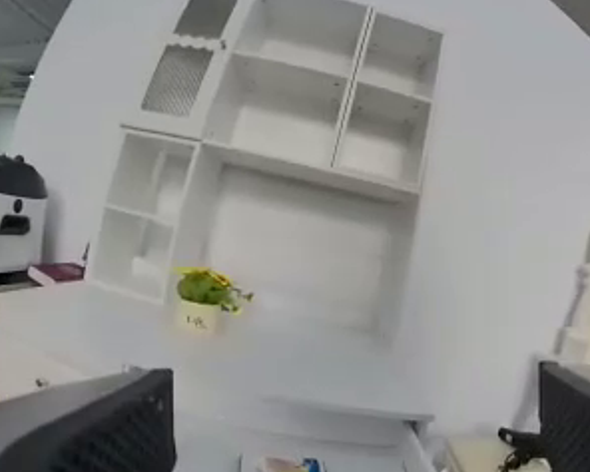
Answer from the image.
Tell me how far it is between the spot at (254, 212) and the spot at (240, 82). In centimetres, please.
Estimated: 48.6 cm.

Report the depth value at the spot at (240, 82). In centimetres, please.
It's about 104.9 cm away.

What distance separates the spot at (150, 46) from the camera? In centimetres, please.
Close to 128.6 cm.

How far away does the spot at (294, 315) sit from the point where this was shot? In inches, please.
The depth is 44.3 in.

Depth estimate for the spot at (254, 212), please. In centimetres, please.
Roughly 116.9 cm from the viewpoint.

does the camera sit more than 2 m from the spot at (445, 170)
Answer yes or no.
No.

